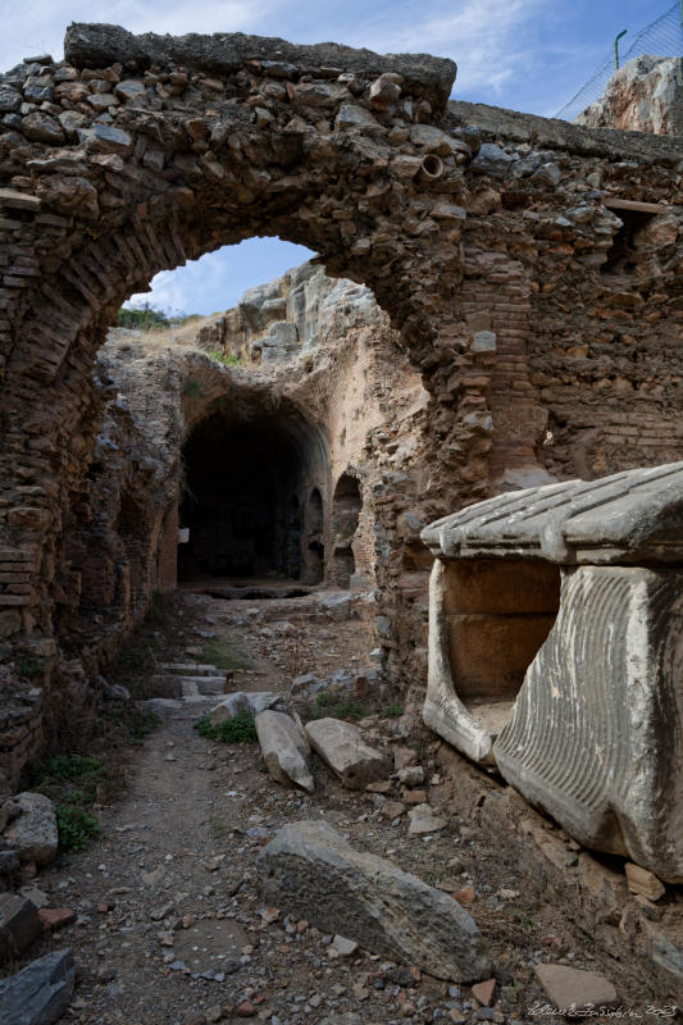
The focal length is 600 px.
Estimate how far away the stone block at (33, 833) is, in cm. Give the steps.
Edges: (32, 792), (32, 863)
Physical size ≈ 35.1 cm
Size in pixels = 863 - 792 = 71 px
Distance from the camera = focal length × physical size / size in pixels = 600 × 35.1 / 71 = 296.6 cm
